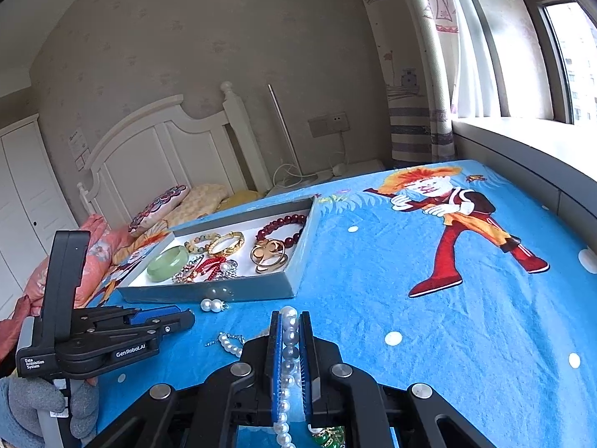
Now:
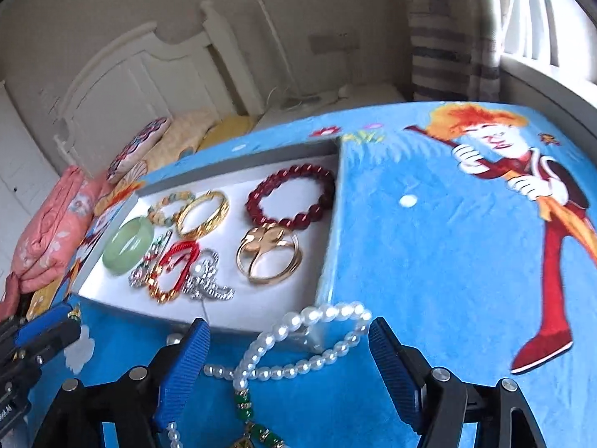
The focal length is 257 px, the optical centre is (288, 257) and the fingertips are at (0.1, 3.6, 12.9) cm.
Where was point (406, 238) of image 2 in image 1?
[348, 246]
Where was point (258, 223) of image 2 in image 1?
[263, 242]
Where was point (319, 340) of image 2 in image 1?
[292, 286]
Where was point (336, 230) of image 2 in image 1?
[303, 241]
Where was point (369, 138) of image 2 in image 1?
[338, 199]
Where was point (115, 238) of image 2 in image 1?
[158, 258]
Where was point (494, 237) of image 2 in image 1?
[405, 238]
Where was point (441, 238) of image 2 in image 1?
[369, 243]
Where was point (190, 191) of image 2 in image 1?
[216, 233]
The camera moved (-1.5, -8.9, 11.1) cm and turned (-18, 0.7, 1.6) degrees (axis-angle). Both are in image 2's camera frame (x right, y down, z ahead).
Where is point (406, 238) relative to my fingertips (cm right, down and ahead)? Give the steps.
Match in image 1: (348, 246)
Lens distortion: small
Corrected for the turn = (348, 246) rotated by (18, -0.7, -1.6) degrees = (347, 160)
Disparity in y = 160 − 238 = -78 px
Pixels from centre = 160 − 257 = -97 px
Depth = (focal length × move down − pixels from centre × move ahead) / disparity = (257 × (-8.9) − (-97) × 11.1) / (-78) = (-2287.3 − (-1076.7)) / (-78) = -1210.6 / (-78) = 15.5 cm
Right of the camera ≈ 7.7 cm
Down from the camera ≈ -1.3 cm
Offset = (right, down, depth) − fingertips = (7.7, -1.3, 15.5) − (0.1, 3.6, 12.9) = (7.6, -4.9, 2.6) cm
Between the fingers? no
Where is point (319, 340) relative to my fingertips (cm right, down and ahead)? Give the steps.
Match in image 1: (292, 286)
Lens distortion: small
Corrected for the turn = (292, 286) rotated by (18, -0.7, -1.6) degrees = (289, 204)
Disparity in y = 204 − 340 = -136 px
Pixels from centre = 204 − 257 = -53 px
Depth = (focal length × move down − pixels from centre × move ahead) / disparity = (257 × (-8.9) − (-53) × 11.1) / (-136) = (-2287.3 − (-588.3)) / (-136) = -1699 / (-136) = 12.5 cm
Right of the camera ≈ 1.6 cm
Down from the camera ≈ 4.2 cm
Offset = (right, down, depth) − fingertips = (1.6, 4.2, 12.5) − (0.1, 3.6, 12.9) = (1.5, 0.6, -0.4) cm
Between the fingers? yes
